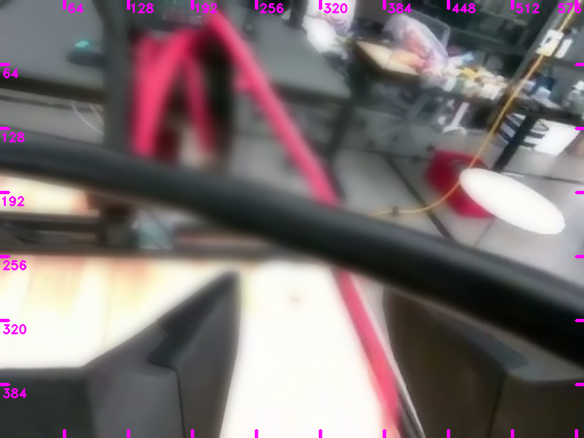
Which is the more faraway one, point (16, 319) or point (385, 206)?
The farther one is point (385, 206).

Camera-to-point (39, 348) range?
I'd estimate 45.5 centimetres.

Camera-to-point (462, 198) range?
I'd say 273.7 centimetres.

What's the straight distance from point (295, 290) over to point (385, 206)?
About 203.2 centimetres, straight-line.

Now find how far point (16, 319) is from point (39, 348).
They're about 5.6 centimetres apart.

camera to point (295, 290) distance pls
The camera is 62.8 centimetres from point (295, 290).

